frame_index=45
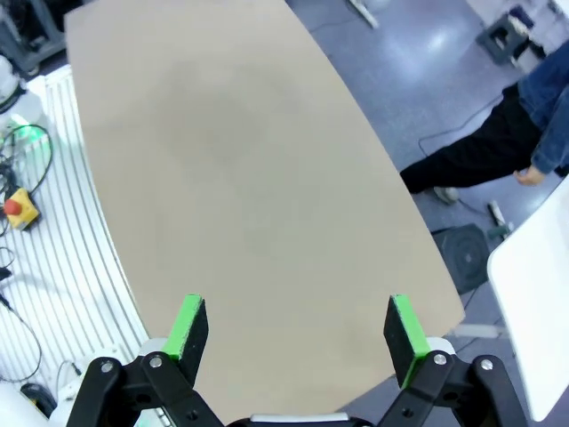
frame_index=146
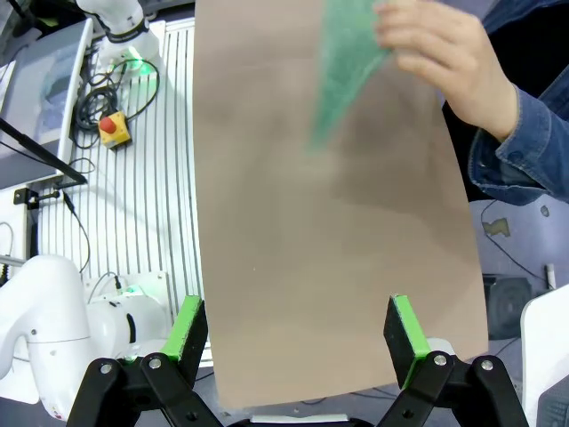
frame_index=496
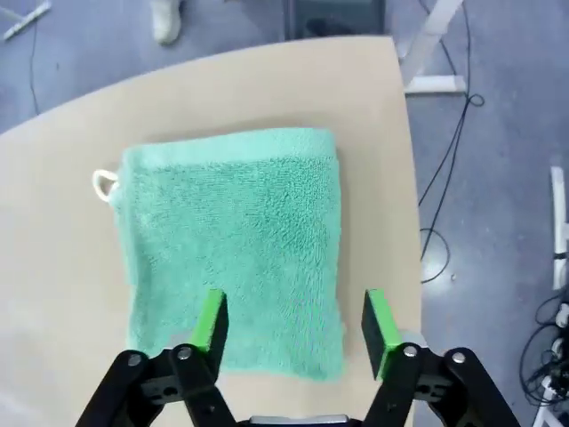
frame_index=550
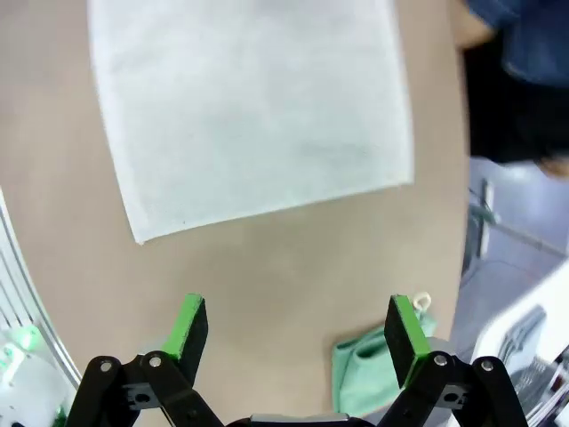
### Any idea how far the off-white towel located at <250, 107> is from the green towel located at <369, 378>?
41.9 cm

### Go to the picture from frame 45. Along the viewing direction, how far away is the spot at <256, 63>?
68.7 cm

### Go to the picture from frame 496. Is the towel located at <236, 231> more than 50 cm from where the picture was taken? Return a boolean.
False

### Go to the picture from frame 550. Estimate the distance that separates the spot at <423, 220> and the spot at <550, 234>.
265.1 cm

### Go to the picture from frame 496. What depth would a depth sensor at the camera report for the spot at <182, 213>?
22.6 cm

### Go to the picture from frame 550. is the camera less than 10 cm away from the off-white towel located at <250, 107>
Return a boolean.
False

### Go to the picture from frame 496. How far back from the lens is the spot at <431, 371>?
9.1 cm

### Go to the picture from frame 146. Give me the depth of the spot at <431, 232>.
64.7 cm

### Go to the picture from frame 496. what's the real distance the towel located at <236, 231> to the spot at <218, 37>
118.4 cm

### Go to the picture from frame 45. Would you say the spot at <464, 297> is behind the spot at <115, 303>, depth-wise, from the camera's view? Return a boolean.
True

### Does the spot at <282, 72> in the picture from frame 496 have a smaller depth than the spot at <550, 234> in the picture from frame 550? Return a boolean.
True

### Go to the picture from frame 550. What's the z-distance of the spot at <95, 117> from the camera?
26.2 cm

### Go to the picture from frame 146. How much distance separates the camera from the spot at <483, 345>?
60.2 cm

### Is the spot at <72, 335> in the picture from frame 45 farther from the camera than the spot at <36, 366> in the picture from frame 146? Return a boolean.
True

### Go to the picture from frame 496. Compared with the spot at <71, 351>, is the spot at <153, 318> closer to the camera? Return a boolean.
True

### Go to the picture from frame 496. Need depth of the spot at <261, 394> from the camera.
25.3 cm

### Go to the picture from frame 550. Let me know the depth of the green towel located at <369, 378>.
44.9 cm

